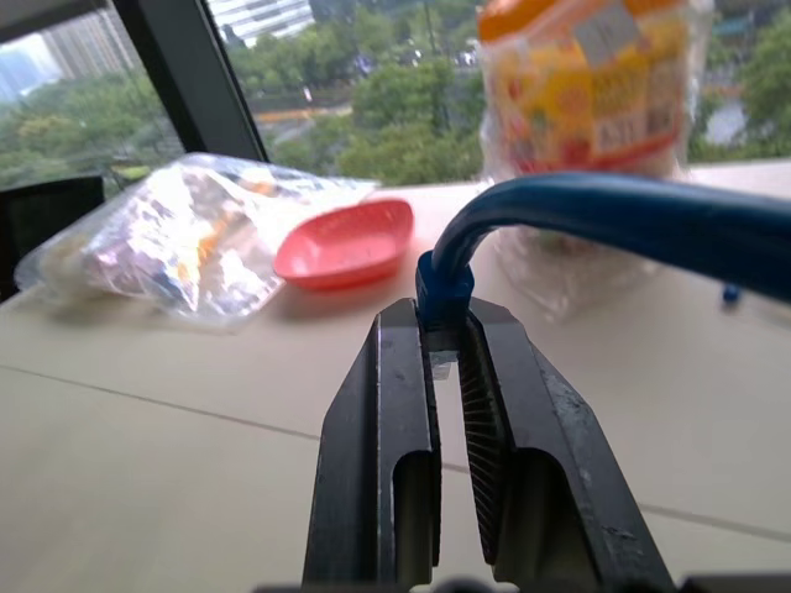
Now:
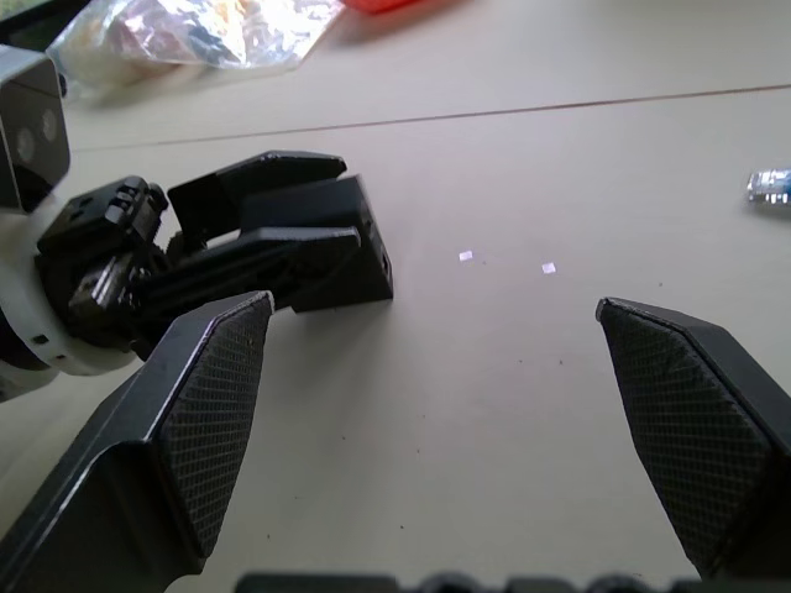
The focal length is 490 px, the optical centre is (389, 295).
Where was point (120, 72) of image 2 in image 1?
[86, 291]
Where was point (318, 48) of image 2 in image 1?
[259, 317]
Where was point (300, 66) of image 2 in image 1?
[241, 332]
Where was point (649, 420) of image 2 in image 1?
on the gripper
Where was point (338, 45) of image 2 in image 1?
[276, 318]
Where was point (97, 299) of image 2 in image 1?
out of view
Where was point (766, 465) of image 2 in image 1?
on the gripper
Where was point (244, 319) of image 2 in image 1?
on the gripper
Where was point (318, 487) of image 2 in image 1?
out of view
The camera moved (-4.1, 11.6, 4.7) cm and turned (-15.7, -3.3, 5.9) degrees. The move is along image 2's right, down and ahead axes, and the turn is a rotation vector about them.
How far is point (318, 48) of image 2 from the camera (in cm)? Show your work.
In image 1: (259, 317)
Lens distortion: small
Without the rotation = (259, 317) rotated by (15.7, 3.3, -5.9) degrees = (282, 194)
Disparity in y = 194 - 48 = 146 px
Pixels from centre = 194 - 295 = -101 px
Depth = (focal length * move down - pixels from centre * move ahead) / disparity = (490 * 11.6 - (-101) * 4.7) / 146 = (5684 - (-474.7)) / 146 = 6158.7 / 146 = 42.2 cm
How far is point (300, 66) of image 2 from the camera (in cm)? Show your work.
In image 1: (241, 332)
Lens distortion: small
Without the rotation = (241, 332) rotated by (15.7, 3.3, -5.9) degrees = (267, 211)
Disparity in y = 211 - 66 = 145 px
Pixels from centre = 211 - 295 = -84 px
Depth = (focal length * move down - pixels from centre * move ahead) / disparity = (490 * 11.6 - (-84) * 4.7) / 145 = (5684 - (-394.8)) / 145 = 6078.8 / 145 = 41.9 cm
